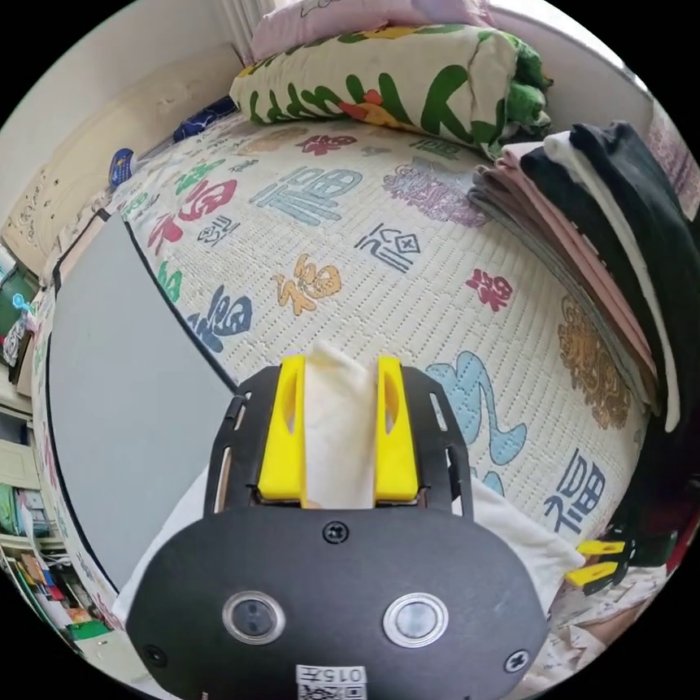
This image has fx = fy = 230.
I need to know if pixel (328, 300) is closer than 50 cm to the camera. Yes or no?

yes

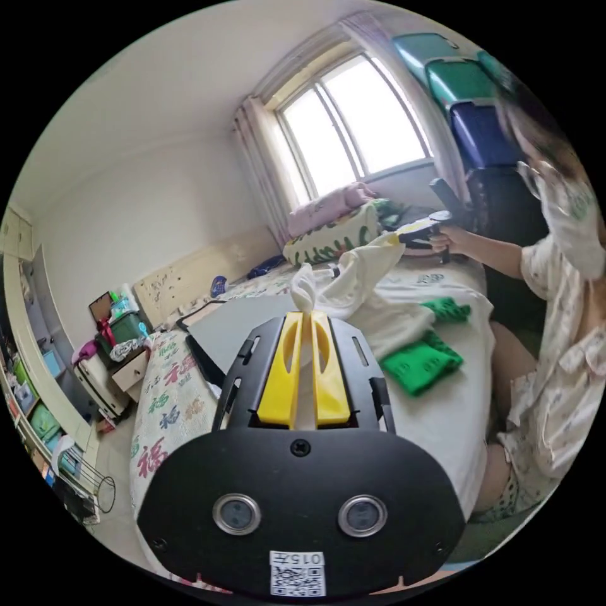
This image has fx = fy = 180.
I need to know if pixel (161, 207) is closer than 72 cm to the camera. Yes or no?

no

